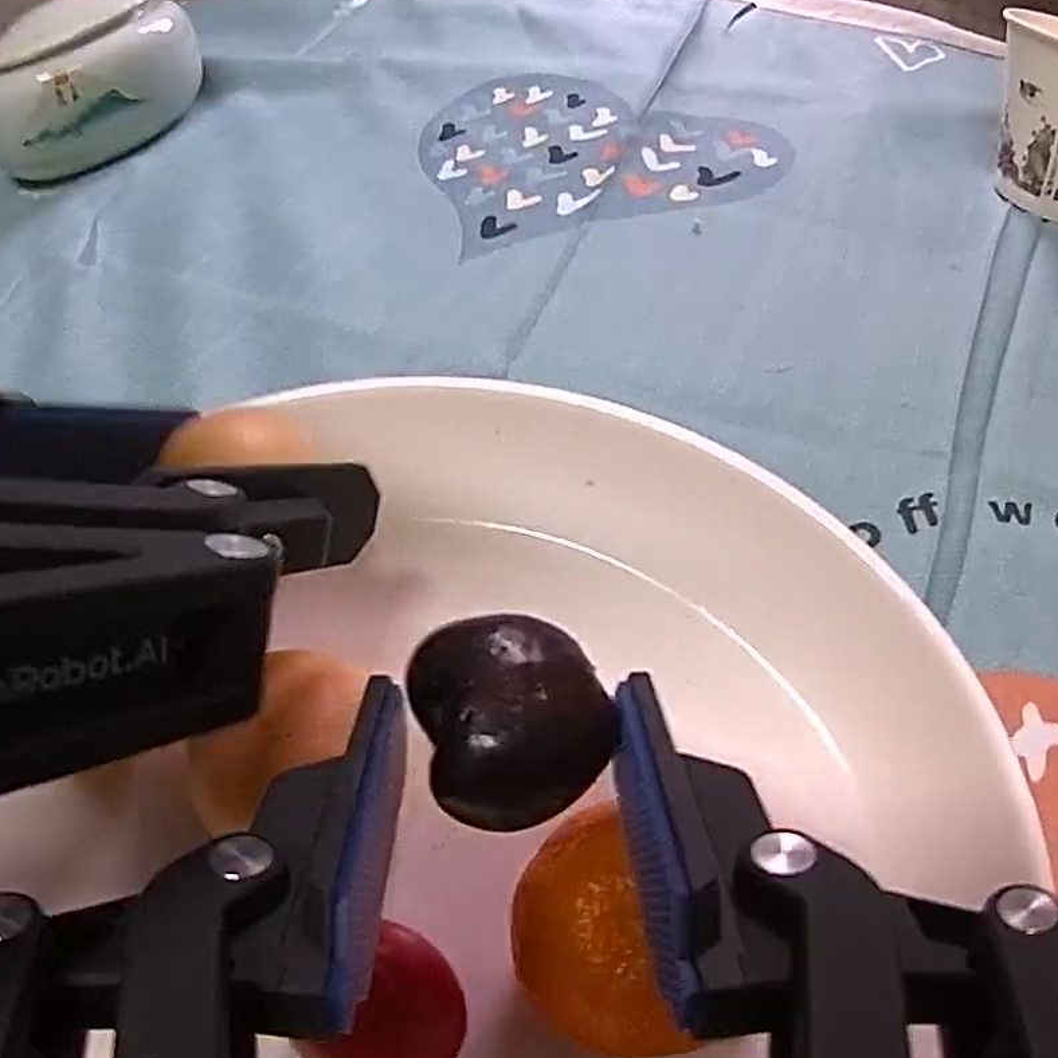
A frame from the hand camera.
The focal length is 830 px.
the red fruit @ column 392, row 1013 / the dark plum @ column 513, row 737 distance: 6 cm
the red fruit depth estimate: 11 cm
